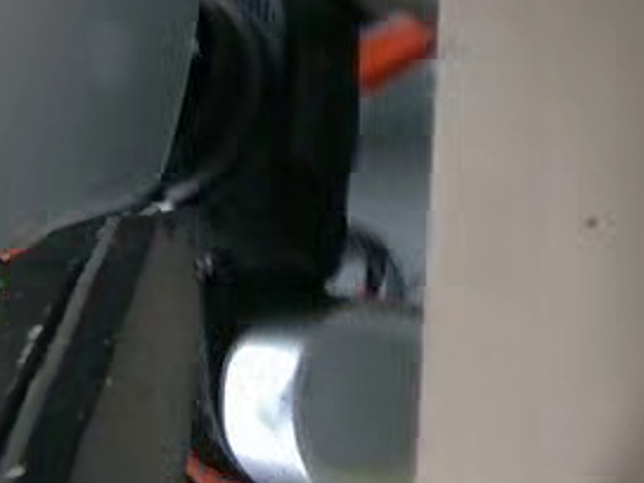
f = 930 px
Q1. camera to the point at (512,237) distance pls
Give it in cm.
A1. Approx. 23.8 cm.

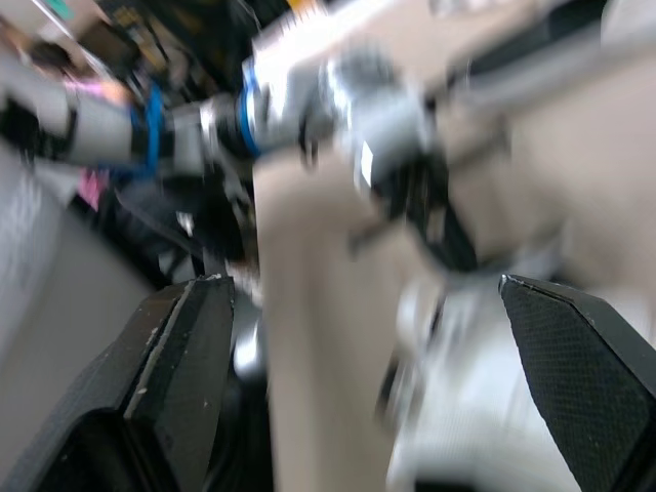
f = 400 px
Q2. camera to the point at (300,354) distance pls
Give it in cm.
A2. Approx. 30.9 cm.

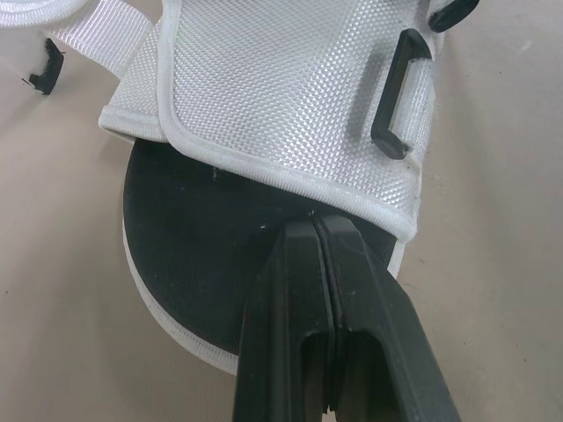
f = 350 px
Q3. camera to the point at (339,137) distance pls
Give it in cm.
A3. Approx. 9.3 cm.

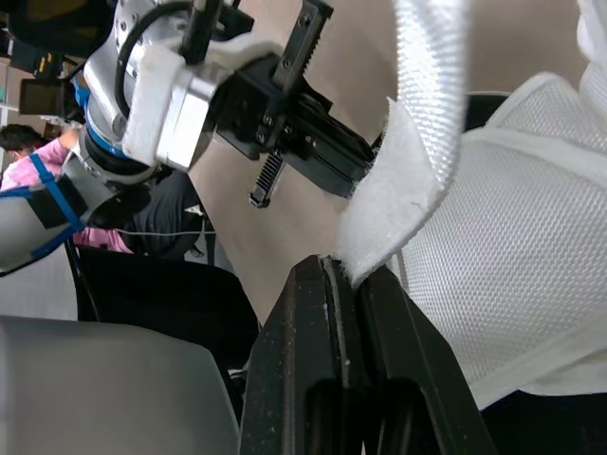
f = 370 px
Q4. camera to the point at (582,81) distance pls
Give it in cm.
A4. Approx. 15.7 cm.

